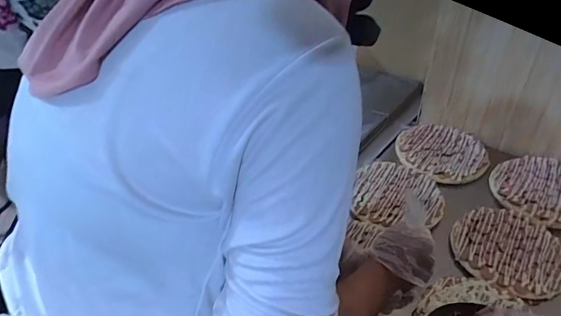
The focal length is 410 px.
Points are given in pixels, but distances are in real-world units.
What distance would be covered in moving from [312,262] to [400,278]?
29.5 centimetres

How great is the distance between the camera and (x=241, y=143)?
291mm

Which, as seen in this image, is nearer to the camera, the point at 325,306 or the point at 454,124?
the point at 325,306

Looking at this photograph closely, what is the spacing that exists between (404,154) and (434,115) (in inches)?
6.06

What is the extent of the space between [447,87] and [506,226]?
1.251 feet

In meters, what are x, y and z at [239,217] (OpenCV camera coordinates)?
(-0.032, 0.045, 0.311)

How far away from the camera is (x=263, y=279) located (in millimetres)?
315

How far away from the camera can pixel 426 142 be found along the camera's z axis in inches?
39.87

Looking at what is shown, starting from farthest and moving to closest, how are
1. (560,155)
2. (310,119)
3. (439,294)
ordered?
(560,155) → (439,294) → (310,119)

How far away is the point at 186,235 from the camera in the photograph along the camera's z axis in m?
0.335

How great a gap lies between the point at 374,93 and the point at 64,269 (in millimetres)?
1164

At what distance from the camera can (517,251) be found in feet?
2.495

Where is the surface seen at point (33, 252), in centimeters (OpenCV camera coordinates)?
(-20.5, 7.8, 33.4)

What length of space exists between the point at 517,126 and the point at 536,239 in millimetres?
305

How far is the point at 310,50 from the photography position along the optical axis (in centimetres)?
29.0

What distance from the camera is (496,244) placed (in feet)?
2.552

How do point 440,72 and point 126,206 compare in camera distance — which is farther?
point 440,72

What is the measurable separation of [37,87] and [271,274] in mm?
235

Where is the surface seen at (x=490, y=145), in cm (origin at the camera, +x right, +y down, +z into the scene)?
(50.7, -2.9, 99.5)

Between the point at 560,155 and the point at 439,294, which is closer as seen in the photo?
the point at 439,294

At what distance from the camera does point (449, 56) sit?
0.986 m

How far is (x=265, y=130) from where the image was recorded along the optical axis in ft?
0.932

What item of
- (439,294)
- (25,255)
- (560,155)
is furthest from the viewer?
(560,155)
